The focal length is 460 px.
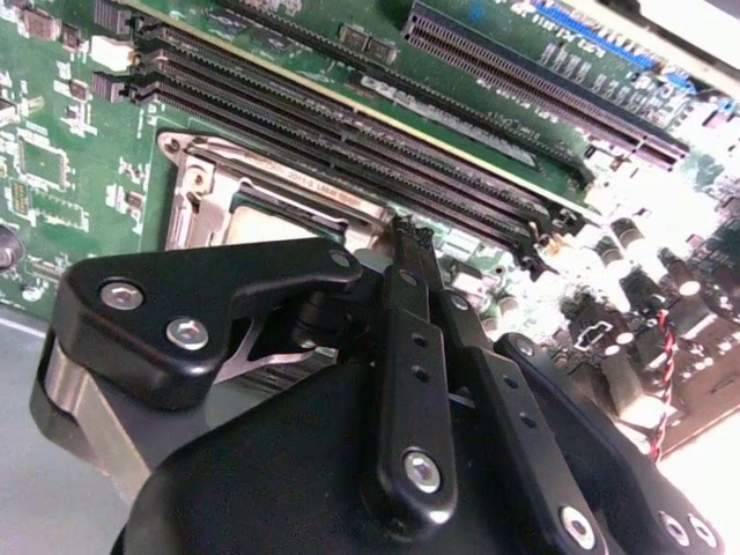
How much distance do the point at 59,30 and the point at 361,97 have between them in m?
0.101

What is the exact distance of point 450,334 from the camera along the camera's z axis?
0.111 metres

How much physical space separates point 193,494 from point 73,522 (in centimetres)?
16.0

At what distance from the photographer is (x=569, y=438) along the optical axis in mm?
98

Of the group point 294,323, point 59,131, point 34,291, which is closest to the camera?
point 294,323

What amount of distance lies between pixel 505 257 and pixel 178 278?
122mm

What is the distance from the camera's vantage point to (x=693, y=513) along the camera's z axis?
0.277ft

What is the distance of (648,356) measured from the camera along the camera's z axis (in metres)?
0.176

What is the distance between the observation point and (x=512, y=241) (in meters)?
0.159

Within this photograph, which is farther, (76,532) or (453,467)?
(76,532)

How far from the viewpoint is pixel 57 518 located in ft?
0.551

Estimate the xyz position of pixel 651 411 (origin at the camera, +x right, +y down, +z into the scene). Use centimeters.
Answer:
(10.7, 5.1, 17.1)

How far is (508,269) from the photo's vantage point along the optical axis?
17.3cm

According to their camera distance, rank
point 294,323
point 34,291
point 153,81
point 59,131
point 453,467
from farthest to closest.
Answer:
point 34,291 → point 59,131 → point 153,81 → point 294,323 → point 453,467

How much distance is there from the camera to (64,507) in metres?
0.171

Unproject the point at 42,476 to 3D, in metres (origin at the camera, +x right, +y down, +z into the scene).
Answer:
(-0.127, 0.078, 0.176)

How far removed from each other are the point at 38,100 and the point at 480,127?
14.7cm

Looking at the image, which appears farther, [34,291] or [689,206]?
[34,291]

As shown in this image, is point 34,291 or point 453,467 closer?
point 453,467

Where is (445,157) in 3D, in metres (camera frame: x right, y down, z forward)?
(0.024, -0.037, 0.144)

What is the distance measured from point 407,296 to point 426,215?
5.5 cm

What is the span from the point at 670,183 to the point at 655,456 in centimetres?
9.4

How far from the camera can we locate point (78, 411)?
0.247ft
